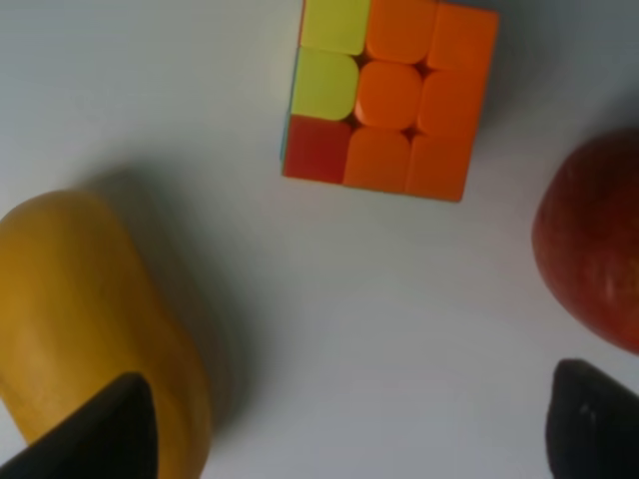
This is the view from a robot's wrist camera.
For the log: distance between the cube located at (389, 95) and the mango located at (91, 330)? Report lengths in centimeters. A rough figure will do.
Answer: 12 centimeters.
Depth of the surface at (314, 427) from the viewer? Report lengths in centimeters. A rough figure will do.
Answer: 26 centimeters.
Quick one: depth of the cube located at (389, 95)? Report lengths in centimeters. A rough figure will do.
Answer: 18 centimeters.
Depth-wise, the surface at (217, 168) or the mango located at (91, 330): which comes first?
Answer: The mango located at (91, 330).
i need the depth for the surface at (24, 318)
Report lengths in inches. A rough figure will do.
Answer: 8 inches.
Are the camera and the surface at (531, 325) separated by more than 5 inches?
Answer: Yes.
